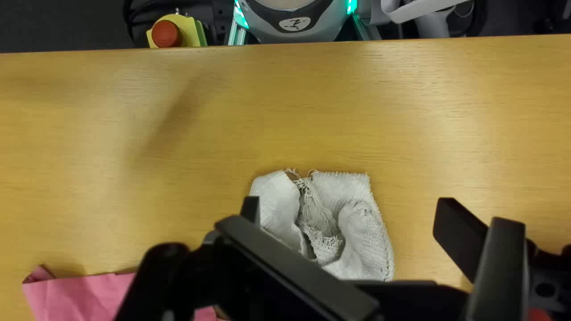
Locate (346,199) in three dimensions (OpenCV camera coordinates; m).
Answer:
(0.074, 0.045, 0.404)

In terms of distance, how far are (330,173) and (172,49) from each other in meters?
0.26

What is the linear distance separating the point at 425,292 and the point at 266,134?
0.34 m

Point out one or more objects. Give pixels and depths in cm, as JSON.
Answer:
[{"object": "pink cloth", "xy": [80, 296], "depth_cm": 45.9}, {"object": "crumpled white cloth", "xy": [361, 236], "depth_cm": 38.5}]

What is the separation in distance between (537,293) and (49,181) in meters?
0.56

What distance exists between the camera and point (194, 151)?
1.431ft

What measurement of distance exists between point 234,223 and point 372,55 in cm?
34.3

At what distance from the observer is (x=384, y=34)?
50.3 cm

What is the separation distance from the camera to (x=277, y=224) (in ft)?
1.26

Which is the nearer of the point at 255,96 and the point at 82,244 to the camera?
the point at 255,96

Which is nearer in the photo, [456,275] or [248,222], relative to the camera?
[248,222]

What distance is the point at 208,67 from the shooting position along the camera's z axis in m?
0.42

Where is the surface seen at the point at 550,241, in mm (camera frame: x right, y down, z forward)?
(311, 94, 387)

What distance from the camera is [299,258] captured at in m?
0.10

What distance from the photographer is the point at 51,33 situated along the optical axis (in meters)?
1.22

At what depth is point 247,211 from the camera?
13.7 cm

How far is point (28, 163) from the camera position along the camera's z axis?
0.47m

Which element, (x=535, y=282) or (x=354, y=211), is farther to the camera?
(x=354, y=211)
